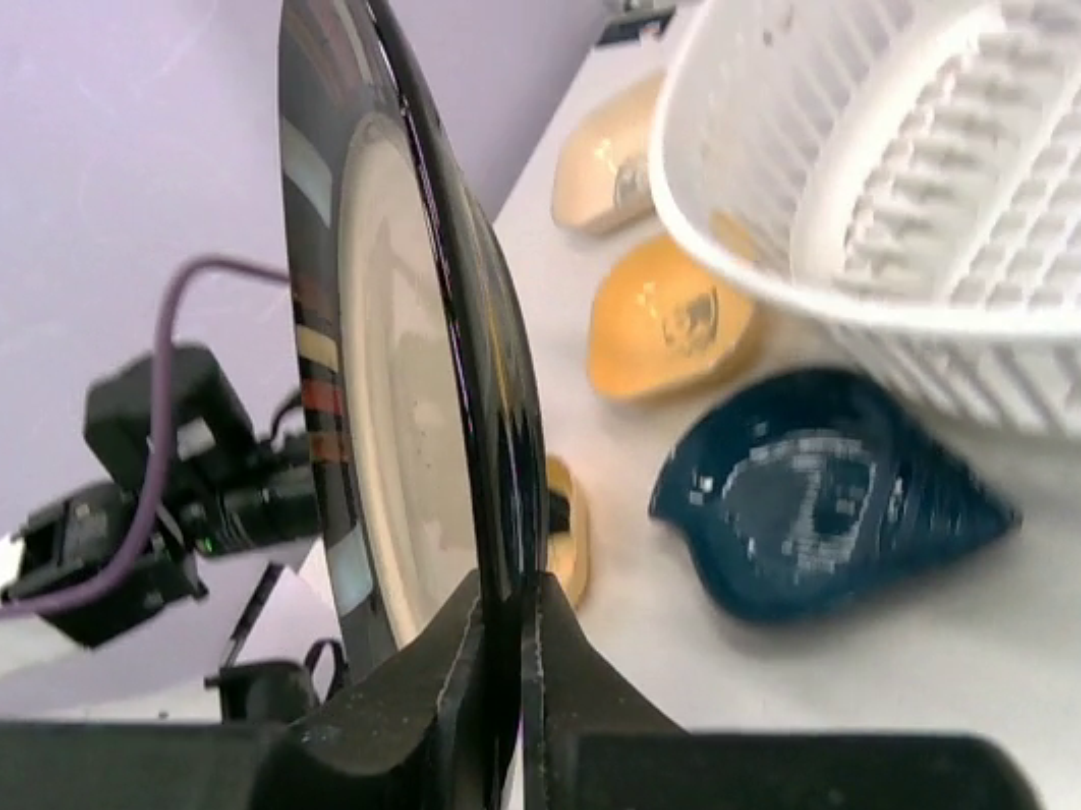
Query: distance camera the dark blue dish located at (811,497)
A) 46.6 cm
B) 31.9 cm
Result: A
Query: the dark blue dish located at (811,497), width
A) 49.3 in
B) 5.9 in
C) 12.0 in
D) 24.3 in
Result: B
